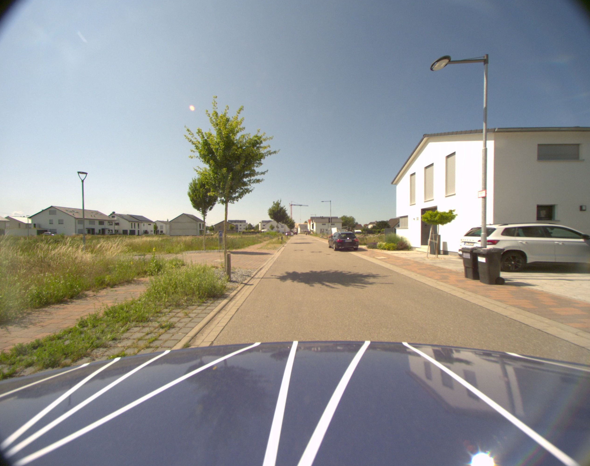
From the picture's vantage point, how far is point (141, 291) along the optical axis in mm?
5855

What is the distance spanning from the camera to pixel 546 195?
356 inches

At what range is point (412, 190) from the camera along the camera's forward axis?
15.9 metres

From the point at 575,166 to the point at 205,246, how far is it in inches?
795

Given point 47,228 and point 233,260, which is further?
point 47,228

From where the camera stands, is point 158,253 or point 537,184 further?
point 158,253

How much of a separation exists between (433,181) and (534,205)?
16.6ft

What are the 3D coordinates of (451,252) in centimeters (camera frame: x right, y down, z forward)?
(863, 106, 1167)

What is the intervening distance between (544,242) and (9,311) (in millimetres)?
13697

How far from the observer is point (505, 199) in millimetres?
9069

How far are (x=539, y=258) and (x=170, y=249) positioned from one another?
19.2 m

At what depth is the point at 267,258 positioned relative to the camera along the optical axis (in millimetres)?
13350

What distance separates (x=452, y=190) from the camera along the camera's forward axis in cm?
1173

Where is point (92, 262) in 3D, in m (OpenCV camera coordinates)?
(-7.86, 1.16, 8.31)

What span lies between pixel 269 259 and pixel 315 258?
9.30ft

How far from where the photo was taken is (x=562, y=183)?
9.06 m

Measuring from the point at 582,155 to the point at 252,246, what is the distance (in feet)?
71.4

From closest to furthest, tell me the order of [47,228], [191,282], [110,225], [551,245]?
[191,282]
[551,245]
[47,228]
[110,225]

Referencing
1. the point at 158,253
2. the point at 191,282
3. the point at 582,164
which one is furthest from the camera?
the point at 158,253

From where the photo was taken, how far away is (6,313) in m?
3.73

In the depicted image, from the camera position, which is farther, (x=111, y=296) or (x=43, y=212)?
(x=43, y=212)

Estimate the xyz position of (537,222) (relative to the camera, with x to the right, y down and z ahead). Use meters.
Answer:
(10.46, -0.47, 9.13)

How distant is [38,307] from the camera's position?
4133 millimetres
